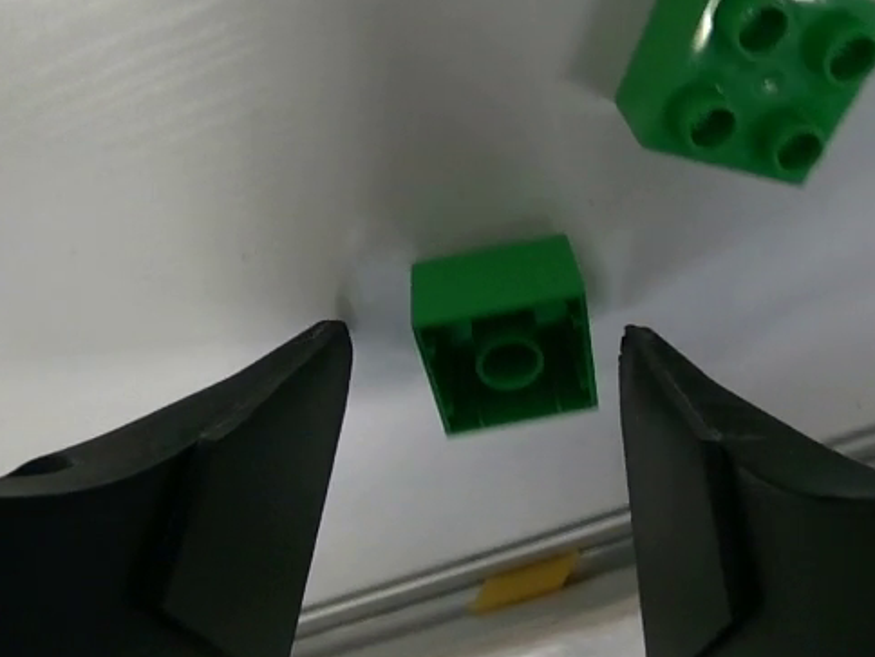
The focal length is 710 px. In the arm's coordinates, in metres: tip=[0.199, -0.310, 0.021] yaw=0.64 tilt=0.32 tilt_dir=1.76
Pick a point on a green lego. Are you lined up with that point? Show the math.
Green lego: at (498, 312)
Where the gripper would land: (471, 343)
Gap right in the picture ≈ 0.004 m
Gap up in the picture ≈ 0.018 m
Picture right, in the arm's axes = (cos(yaw), sin(yaw)) = (cos(0.64), sin(0.64)) = (0.802, 0.597)
Picture up, in the arm's axes = (-sin(yaw), cos(yaw)) = (-0.597, 0.802)
Move = gap right * picture right + gap up * picture up = 0.004 * (0.802, 0.597) + 0.018 * (-0.597, 0.802) = (-0.008, 0.017) m
Target = tip + move = (0.199, -0.310) + (-0.008, 0.017) = (0.191, -0.293) m
Length of the move = sqrt((-0.008)^2 + 0.017^2) = 0.019 m
Lined up (within 0.02 m)? 0.019 < 0.02, so yes
